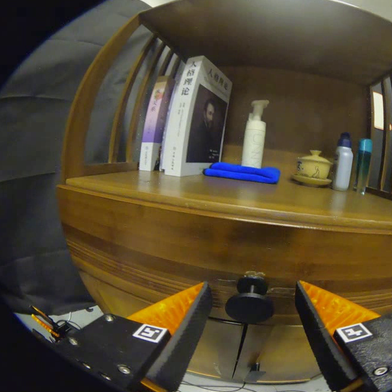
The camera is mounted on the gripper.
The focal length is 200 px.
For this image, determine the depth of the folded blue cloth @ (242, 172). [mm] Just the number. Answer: 348
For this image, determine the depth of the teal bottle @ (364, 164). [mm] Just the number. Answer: 304
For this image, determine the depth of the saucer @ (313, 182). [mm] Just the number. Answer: 325
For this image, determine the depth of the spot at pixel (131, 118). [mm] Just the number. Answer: 346
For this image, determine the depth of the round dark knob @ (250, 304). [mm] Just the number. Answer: 116
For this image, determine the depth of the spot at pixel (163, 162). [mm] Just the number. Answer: 344
